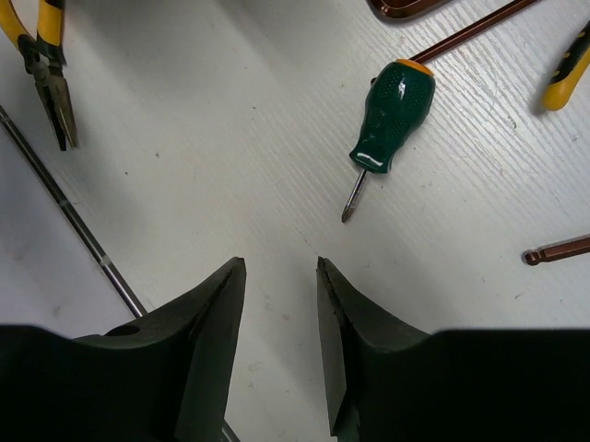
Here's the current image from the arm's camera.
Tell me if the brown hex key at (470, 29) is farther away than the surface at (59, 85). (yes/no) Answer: no
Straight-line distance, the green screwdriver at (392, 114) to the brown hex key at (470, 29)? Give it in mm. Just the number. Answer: 64
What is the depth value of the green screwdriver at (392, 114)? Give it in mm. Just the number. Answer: 191
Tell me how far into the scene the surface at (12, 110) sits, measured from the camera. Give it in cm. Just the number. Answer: 32
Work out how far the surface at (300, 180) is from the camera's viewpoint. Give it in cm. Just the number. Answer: 24
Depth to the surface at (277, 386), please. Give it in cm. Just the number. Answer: 28
